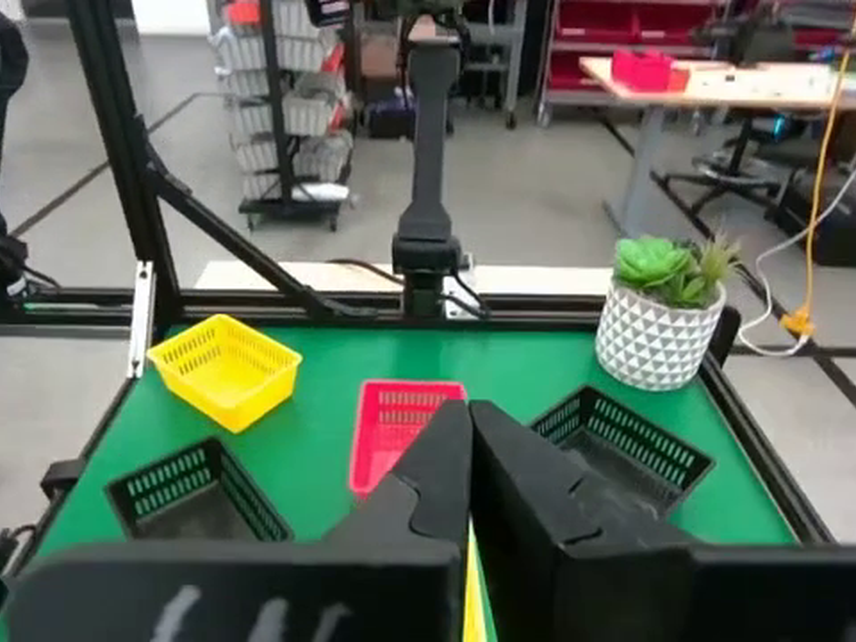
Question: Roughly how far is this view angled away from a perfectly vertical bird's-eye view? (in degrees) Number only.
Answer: 53

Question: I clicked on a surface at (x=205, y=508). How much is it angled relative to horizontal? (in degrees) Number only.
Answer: 1

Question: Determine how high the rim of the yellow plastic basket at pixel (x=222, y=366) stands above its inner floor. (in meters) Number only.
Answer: 0.05

